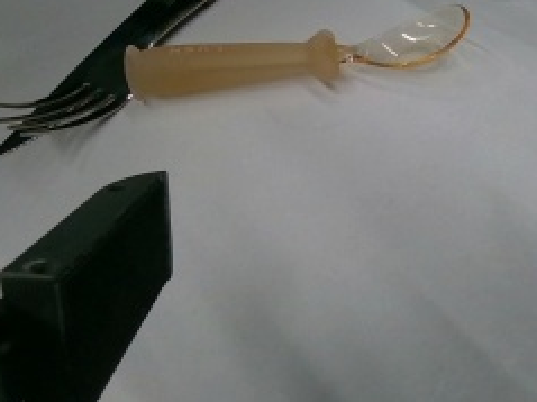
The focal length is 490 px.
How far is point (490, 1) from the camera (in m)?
0.212
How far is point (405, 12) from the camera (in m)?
0.211
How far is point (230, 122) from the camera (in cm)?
17.9
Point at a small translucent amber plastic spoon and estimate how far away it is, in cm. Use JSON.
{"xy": [169, 70], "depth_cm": 18.1}
